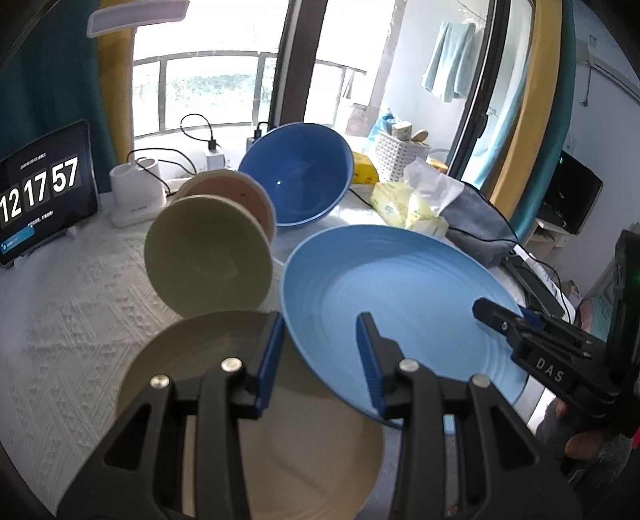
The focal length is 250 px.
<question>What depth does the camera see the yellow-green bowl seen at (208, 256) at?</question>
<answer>roughly 24.3 cm</answer>
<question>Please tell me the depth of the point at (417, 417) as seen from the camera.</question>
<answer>roughly 5.4 cm</answer>
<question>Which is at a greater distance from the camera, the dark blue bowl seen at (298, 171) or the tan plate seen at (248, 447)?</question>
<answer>the dark blue bowl</answer>
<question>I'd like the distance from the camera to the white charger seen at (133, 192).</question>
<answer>roughly 30.2 cm</answer>
